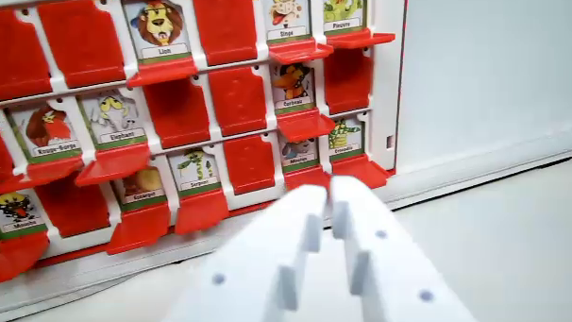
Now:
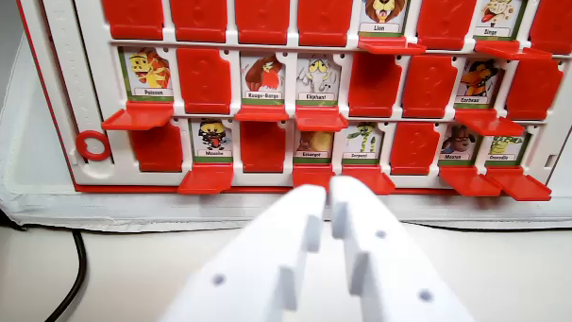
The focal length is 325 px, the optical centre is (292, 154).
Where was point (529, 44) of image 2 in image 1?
[324, 39]
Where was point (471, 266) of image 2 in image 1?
[344, 262]
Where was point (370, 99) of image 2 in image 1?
[180, 126]
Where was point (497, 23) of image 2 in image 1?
[290, 23]
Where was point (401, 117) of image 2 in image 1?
[222, 136]
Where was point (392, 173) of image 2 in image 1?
[236, 193]
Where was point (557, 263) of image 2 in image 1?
[424, 236]
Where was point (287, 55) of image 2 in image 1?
[62, 100]
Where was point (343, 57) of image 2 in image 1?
[131, 89]
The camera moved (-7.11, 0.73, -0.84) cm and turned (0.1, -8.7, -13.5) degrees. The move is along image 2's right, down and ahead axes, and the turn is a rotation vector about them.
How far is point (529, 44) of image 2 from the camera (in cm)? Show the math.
Same point in image 1: (324, 39)
Lens distortion: small
With the camera's turn undone = (324, 39) rotated by (-0.1, 8.7, 13.5) degrees = (402, 53)
Parallax in x = 402 − 529 = -127 px
Pixels from centre = 402 − 292 = 110 px
Depth = (focal length × move right − pixels from centre × move ahead) / parallax = (325 × (-7.11) − 110 × (-0.84)) / (-127) = (-2310.75 − (-92.4)) / (-127) = -2218.35 / (-127) = 17.5 cm
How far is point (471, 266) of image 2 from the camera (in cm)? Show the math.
Same point in image 1: (344, 262)
Lens distortion: small
With the camera's turn undone = (344, 262) rotated by (-0.1, 8.7, 13.5) degrees = (368, 281)
Parallax in x = 368 − 471 = -103 px
Pixels from centre = 368 − 292 = 76 px
Depth = (focal length × move right − pixels from centre × move ahead) / parallax = (325 × (-7.11) − 76 × (-0.84)) / (-103) = (-2310.75 − (-63.84)) / (-103) = -2246.91 / (-103) = 21.8 cm
